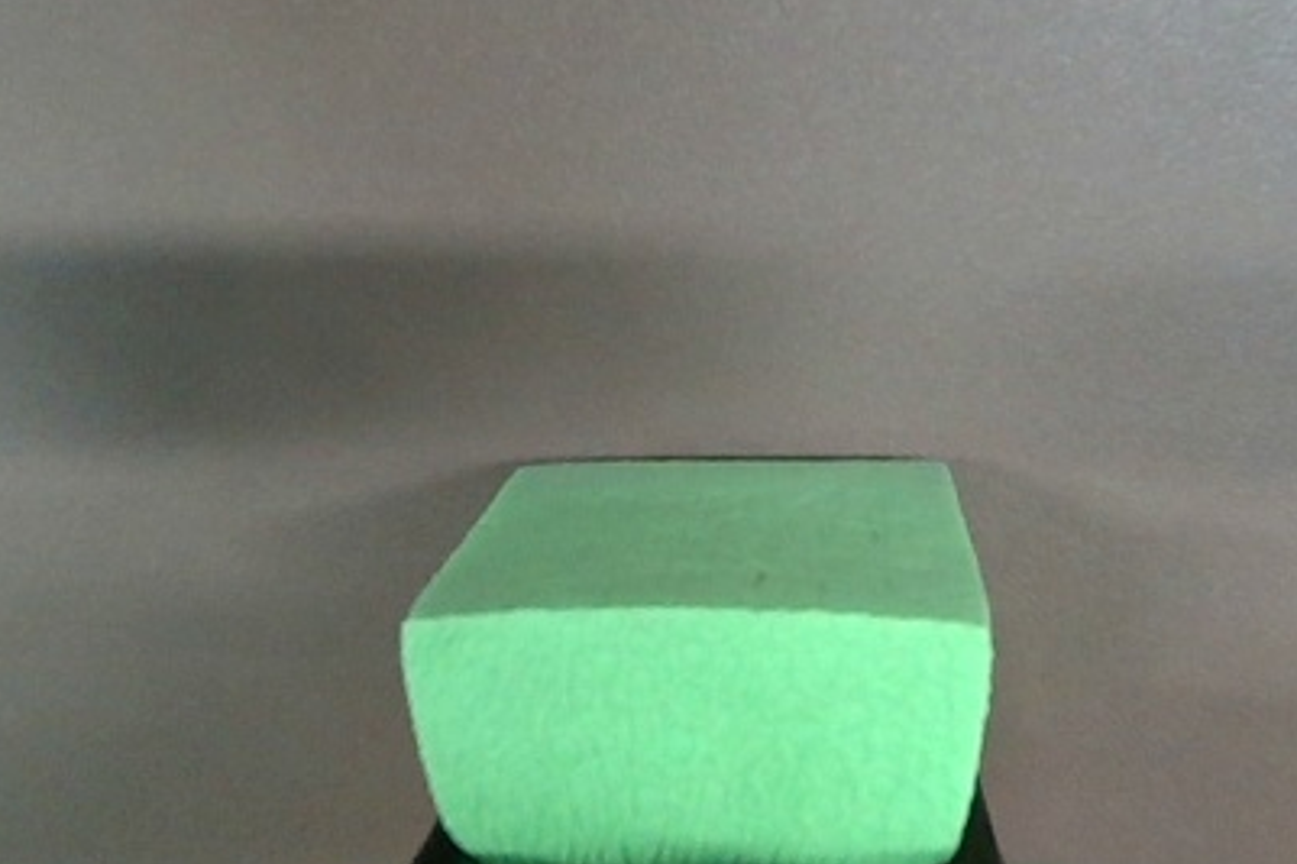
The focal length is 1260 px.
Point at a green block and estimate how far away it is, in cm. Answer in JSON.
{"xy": [693, 677], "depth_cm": 12.0}
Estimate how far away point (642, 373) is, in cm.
18.6
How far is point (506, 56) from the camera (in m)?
0.18
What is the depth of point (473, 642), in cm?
12.0
